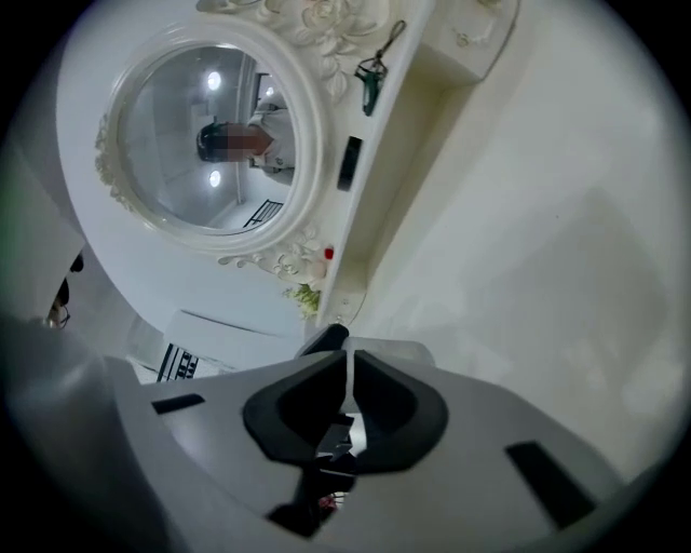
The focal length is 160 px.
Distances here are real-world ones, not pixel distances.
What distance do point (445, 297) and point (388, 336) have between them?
0.382 ft

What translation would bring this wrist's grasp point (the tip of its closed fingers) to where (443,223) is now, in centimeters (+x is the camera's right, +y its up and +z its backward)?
(10.5, 10.5, -4.5)

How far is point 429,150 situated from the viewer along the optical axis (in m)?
0.180

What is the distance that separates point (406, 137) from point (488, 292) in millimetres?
242

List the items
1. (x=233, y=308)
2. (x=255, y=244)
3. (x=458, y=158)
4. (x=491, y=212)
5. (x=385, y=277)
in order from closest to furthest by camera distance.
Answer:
(x=491, y=212) → (x=458, y=158) → (x=385, y=277) → (x=255, y=244) → (x=233, y=308)

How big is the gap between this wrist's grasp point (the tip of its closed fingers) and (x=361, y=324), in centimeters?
24.7

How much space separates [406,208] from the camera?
230 mm

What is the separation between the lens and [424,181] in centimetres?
18.8

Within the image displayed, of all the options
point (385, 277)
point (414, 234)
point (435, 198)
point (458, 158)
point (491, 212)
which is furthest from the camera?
point (385, 277)

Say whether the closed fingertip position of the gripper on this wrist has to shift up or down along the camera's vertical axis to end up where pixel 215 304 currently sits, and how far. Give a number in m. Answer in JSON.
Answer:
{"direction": "down", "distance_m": 0.115}

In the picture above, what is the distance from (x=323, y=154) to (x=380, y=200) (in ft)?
0.407

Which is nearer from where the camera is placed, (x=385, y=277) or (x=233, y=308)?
(x=385, y=277)

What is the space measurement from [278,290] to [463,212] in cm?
60.2

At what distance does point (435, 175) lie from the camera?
16.6cm

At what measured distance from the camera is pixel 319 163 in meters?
0.233

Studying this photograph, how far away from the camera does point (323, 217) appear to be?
1.077ft

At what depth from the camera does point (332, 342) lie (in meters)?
0.154

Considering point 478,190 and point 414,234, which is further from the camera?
point 414,234

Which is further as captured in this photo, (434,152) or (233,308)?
(233,308)

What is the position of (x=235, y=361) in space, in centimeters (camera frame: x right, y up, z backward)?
(-71.7, -56.1, -84.5)

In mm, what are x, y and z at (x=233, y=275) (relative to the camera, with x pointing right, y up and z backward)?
(-424, -10, -532)

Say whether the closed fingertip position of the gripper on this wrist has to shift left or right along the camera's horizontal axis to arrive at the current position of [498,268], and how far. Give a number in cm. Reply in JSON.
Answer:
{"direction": "right", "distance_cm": 11.0}

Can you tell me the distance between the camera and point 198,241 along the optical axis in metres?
0.373

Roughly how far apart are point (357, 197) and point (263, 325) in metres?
0.965

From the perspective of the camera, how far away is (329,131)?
0.663 ft

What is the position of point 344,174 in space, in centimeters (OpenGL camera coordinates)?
(-0.5, 13.3, -20.0)

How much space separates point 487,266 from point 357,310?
29.4 cm
